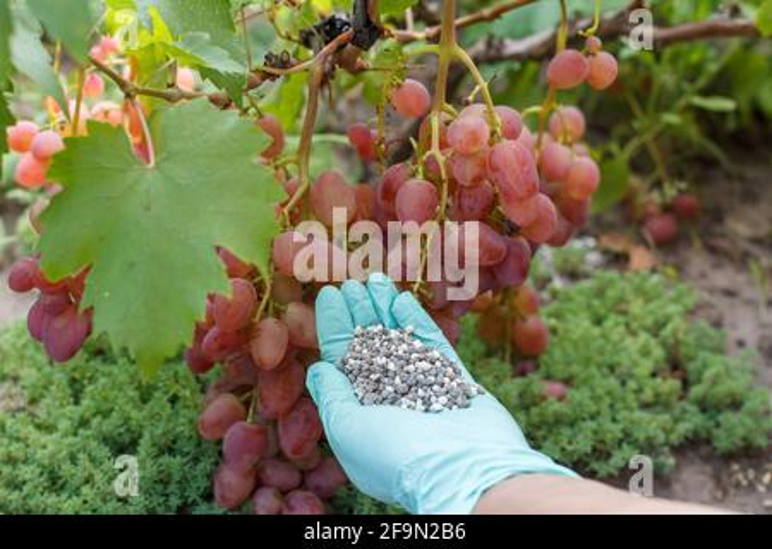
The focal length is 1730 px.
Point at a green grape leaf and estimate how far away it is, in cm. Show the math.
Pixel: (160, 223)
Endpoints: (95, 330), (235, 114)
Span in the image = sqrt((235 - 95)^2 + (330 - 114)^2) = 257 px
True span: about 14.7 cm
Depth = focal length * true span / span in the image = 1730 * 14.7 / 257 = 99.0 cm
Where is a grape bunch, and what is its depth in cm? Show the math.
Pixel: (261, 397)
Endpoints: (230, 253), (282, 513)
Span in the image = sqrt((282 - 230)^2 + (513 - 253)^2) = 265 px
True span: about 17.6 cm
Depth = focal length * true span / span in the image = 1730 * 17.6 / 265 = 114.9 cm
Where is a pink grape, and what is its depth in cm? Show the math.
Pixel: (299, 429)
Endpoints: (290, 458), (309, 398)
Span in the image = sqrt((309 - 290)^2 + (458 - 398)^2) = 63 px
True span: about 4.1 cm
Depth = focal length * true span / span in the image = 1730 * 4.1 / 63 = 112.6 cm
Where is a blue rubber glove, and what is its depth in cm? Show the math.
Pixel: (400, 433)
Endpoints: (318, 299), (479, 498)
Span in the image = sqrt((479 - 318)^2 + (498 - 299)^2) = 256 px
True span: about 15.3 cm
Depth = focal length * true span / span in the image = 1730 * 15.3 / 256 = 103.4 cm
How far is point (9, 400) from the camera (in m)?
1.292
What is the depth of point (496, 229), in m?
1.150
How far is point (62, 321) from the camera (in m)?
1.113
